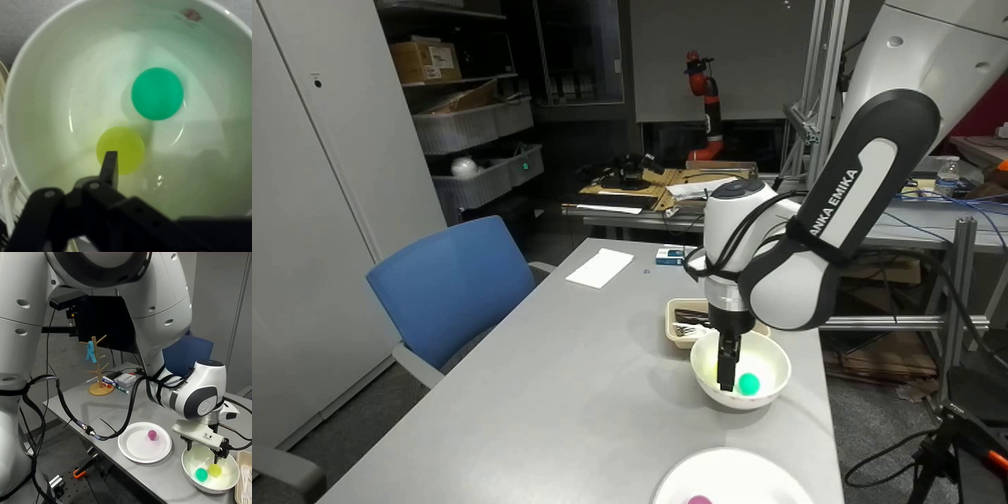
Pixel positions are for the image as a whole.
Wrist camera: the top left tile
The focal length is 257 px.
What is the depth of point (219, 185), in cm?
20.0
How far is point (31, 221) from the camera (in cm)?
9.3
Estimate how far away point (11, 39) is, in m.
0.230
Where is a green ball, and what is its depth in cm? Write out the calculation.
Position in the image: (157, 94)
Edges: (157, 67), (157, 120)
Span in the image = 120 − 67 = 53 px
Real span ≈ 4.3 cm
Depth = focal length × real span ÷ span in the image = 257 × 4.3 ÷ 53 = 20.9 cm
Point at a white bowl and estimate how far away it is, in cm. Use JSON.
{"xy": [68, 87], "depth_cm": 21.0}
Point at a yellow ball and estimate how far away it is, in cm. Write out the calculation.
Position in the image: (130, 152)
Edges: (100, 136), (142, 161)
Span in the image = √((142 − 100)² + (161 − 136)²) = 49 px
Real span ≈ 4.2 cm
Depth = focal length × real span ÷ span in the image = 257 × 4.2 ÷ 49 = 22.0 cm
